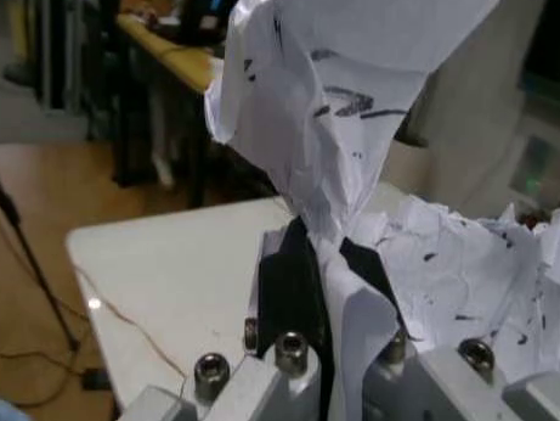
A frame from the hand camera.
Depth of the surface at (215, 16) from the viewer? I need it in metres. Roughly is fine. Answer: It's 2.02 metres away.
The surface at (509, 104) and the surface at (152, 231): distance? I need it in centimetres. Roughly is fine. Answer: Approximately 234 centimetres.
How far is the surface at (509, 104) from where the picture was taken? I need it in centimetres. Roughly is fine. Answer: Roughly 235 centimetres from the viewpoint.
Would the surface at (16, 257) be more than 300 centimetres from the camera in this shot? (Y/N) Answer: N
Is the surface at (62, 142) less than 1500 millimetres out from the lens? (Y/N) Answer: N
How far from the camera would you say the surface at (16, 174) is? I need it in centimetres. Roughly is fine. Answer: Roughly 229 centimetres.
